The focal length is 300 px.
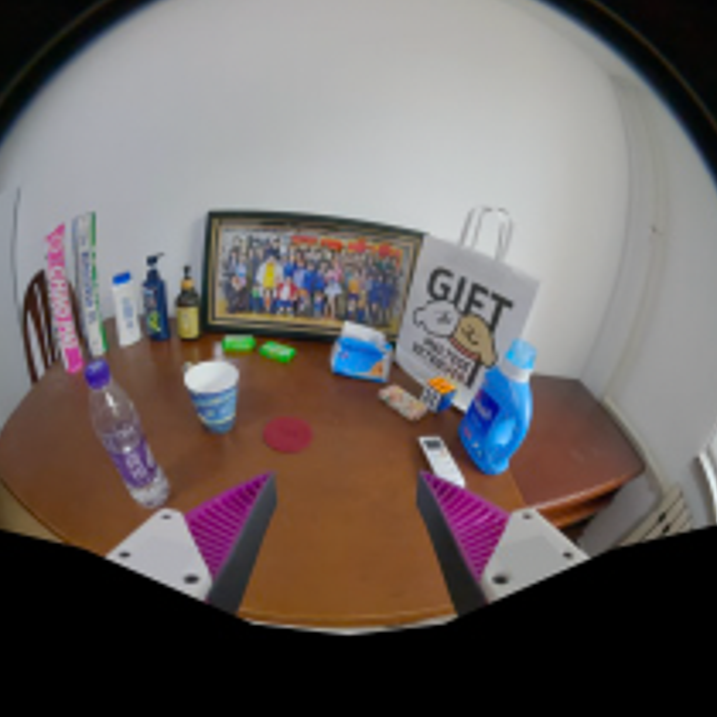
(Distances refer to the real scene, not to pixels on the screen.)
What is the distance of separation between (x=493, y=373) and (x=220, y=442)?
494 mm

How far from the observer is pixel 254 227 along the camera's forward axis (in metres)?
0.709

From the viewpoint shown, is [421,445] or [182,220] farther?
[182,220]

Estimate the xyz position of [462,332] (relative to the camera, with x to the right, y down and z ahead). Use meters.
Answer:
(0.227, -0.056, 0.623)

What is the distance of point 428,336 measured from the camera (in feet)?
2.289

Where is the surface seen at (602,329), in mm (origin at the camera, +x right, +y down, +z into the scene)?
(1081, -134, 970)

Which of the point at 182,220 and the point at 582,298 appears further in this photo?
the point at 582,298

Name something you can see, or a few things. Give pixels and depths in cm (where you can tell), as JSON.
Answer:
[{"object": "small red disc", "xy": [288, 435], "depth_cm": 51.1}, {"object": "blue bottle", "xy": [496, 411], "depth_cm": 47.5}, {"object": "water bottle", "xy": [124, 442]}, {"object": "white gift bag", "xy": [472, 319], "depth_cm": 59.8}, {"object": "white cup", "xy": [213, 394], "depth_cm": 41.3}, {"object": "round wooden table", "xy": [326, 496], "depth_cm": 41.6}]

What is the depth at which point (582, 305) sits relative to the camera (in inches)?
36.64

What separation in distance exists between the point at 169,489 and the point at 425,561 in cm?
38.3

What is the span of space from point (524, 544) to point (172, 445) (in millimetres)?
523

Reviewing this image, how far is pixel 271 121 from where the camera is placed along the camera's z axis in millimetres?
591

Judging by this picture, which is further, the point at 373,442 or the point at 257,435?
the point at 373,442

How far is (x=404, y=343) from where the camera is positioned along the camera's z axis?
76.2cm

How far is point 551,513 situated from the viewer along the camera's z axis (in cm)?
53.6

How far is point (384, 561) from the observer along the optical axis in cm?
33.3

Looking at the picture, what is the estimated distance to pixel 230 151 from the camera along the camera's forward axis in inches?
24.40

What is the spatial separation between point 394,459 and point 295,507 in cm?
19.9
